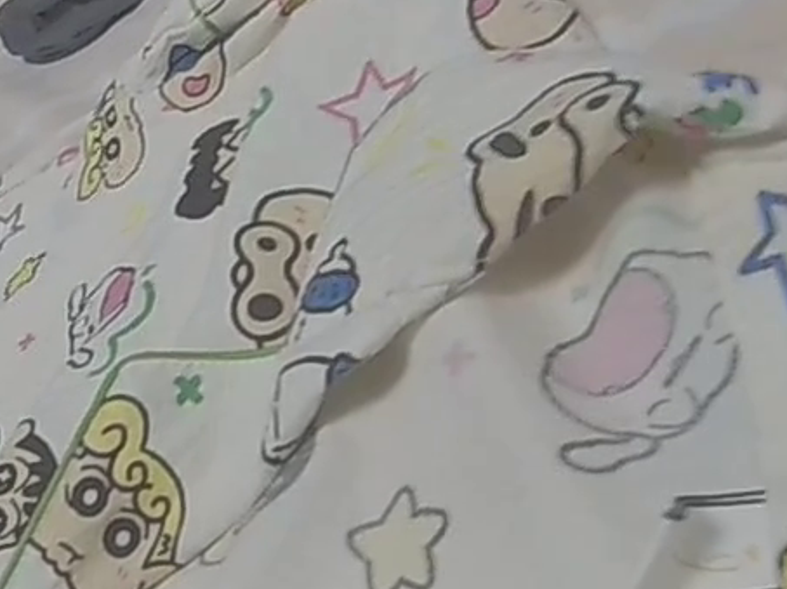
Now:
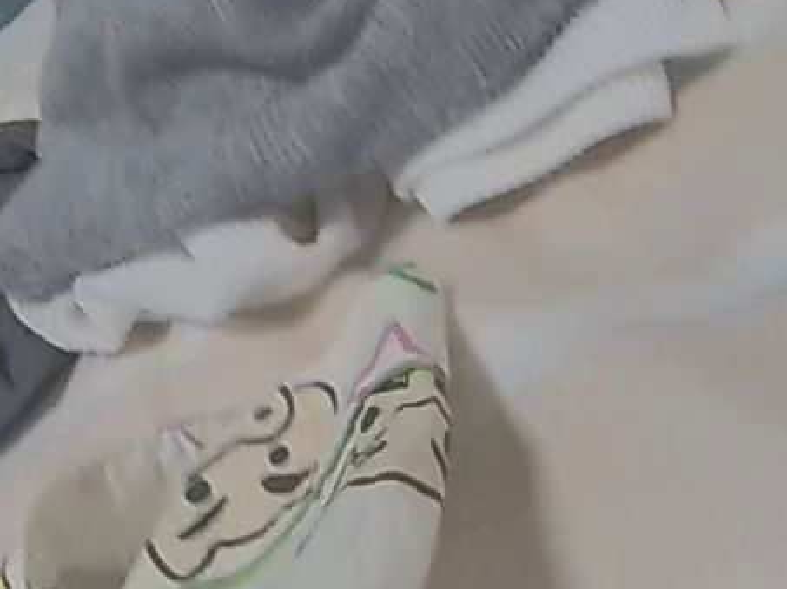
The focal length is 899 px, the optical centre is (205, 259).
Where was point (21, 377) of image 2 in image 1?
out of view
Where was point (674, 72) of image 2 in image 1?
out of view
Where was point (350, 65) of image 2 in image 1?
out of view
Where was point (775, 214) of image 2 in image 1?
out of view
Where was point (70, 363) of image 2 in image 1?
out of view
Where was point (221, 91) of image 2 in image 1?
out of view
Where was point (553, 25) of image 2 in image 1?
out of view
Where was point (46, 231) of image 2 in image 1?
out of view
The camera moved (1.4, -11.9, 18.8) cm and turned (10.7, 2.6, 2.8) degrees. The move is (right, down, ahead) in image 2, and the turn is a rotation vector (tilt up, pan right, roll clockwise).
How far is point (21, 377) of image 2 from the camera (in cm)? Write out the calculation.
Match in image 1: out of view, so can't triangulate
Estimated depth ~ 30.1 cm
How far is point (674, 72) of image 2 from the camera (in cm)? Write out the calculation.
Match in image 1: out of view, so can't triangulate
Estimated depth ~ 19.3 cm
